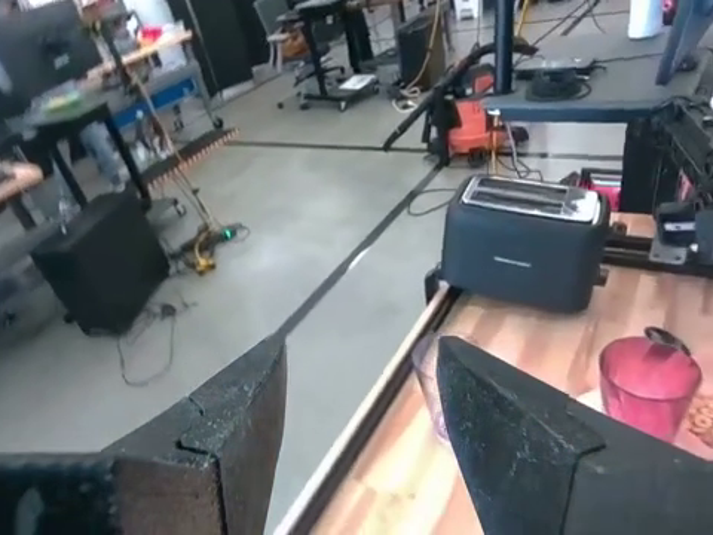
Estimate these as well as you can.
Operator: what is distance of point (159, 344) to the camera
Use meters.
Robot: 2.428 meters
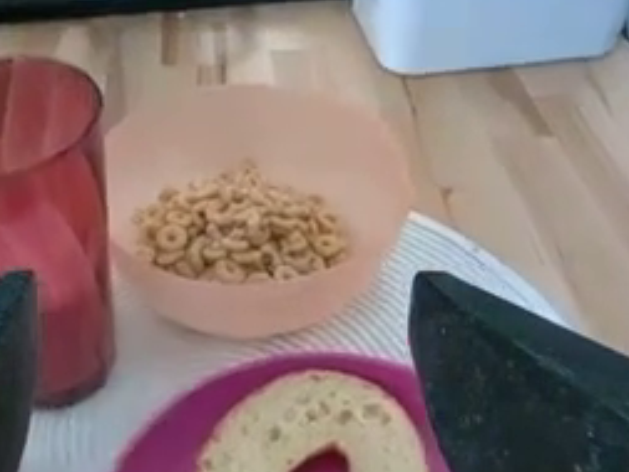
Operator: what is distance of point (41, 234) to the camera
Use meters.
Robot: 0.306 meters
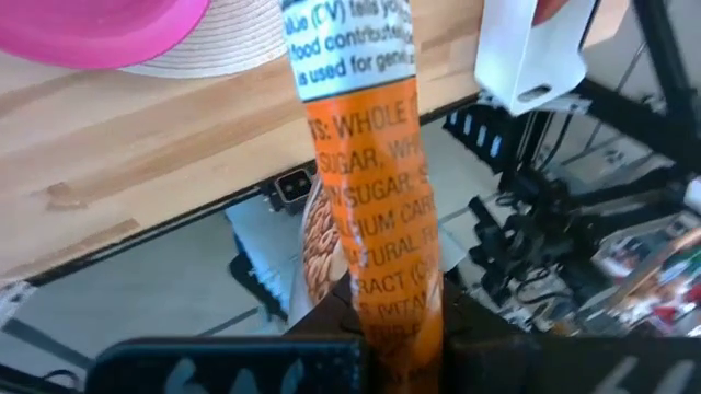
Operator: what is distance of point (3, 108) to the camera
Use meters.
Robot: 0.281 meters
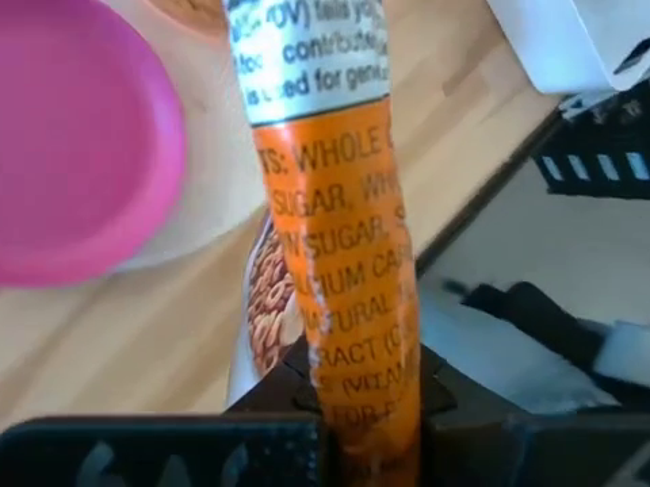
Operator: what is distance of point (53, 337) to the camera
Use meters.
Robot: 0.314 meters
